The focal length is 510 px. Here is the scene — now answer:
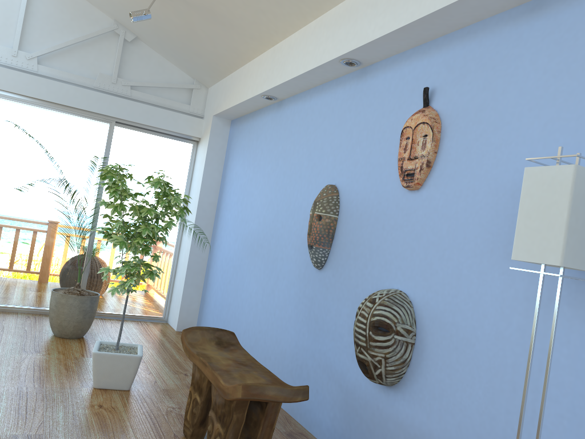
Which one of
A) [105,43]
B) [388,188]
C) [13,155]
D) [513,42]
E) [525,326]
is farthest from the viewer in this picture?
[105,43]

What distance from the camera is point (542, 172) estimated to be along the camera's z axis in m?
1.57

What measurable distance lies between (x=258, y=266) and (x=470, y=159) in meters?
2.19

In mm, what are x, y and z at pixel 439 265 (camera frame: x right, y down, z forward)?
(652, 205, 2254)

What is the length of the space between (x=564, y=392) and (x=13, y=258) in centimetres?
466

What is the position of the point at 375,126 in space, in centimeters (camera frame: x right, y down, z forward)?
(47, -53, 288)

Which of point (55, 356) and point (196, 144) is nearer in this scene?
point (55, 356)

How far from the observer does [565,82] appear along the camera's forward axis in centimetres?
184

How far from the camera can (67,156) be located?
4.90 m

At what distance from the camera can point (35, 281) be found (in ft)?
15.8

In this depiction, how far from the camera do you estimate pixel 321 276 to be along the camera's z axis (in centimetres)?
314

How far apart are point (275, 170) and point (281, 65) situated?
0.80 meters

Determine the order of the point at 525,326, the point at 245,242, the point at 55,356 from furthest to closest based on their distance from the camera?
1. the point at 245,242
2. the point at 55,356
3. the point at 525,326

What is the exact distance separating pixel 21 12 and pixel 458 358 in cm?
477

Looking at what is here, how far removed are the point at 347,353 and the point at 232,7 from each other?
102 inches

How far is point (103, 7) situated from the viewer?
16.1 feet

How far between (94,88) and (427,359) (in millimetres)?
4154

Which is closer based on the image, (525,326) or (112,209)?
(525,326)

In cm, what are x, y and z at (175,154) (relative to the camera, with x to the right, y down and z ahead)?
(-125, -69, 541)

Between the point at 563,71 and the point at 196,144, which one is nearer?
the point at 563,71

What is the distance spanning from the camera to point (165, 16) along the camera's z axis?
14.4 feet

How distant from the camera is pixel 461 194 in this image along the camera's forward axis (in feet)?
7.23

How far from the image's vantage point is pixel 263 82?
4010 mm
